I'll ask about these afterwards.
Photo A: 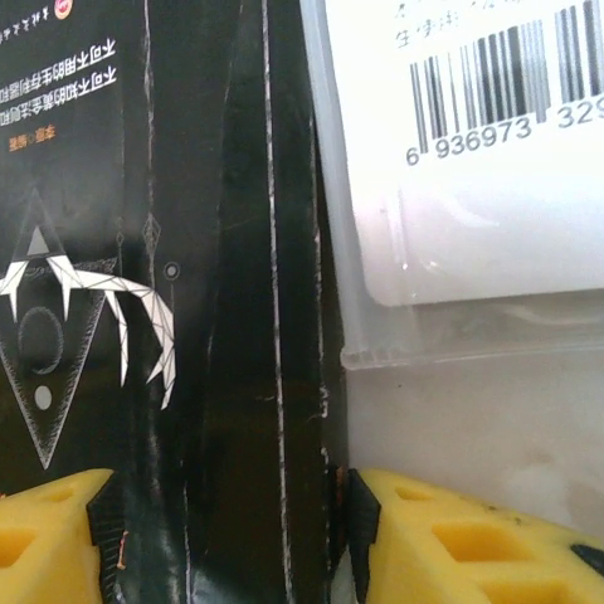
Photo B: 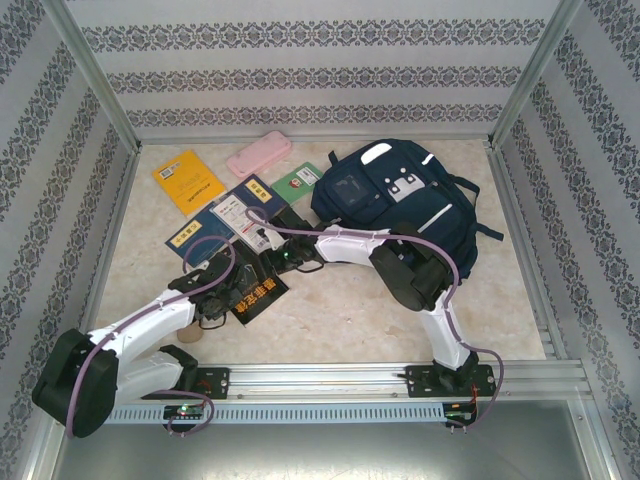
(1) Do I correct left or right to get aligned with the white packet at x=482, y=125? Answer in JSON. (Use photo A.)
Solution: {"estimate": "right"}
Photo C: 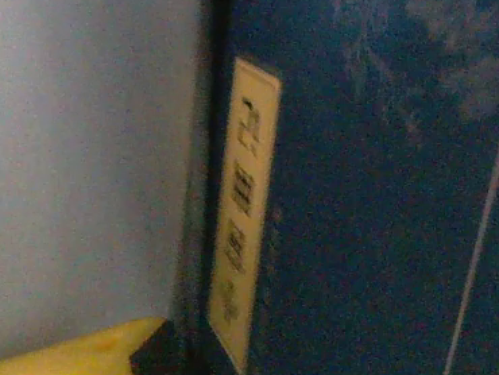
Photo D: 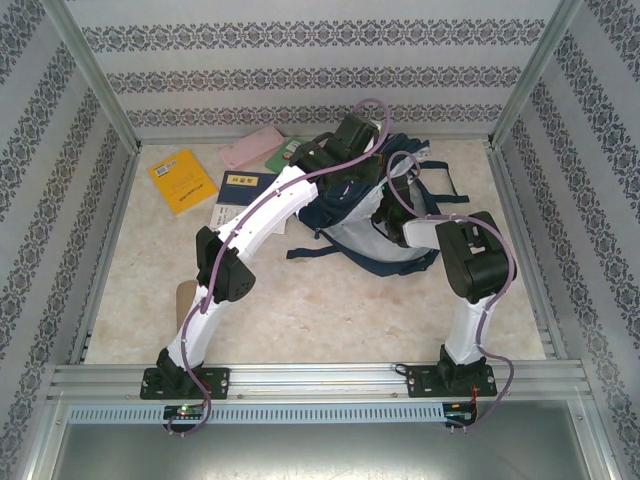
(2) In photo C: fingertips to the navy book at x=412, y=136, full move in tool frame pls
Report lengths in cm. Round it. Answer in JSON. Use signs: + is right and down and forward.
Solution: {"right_cm": 1, "down_cm": -4, "forward_cm": -1}
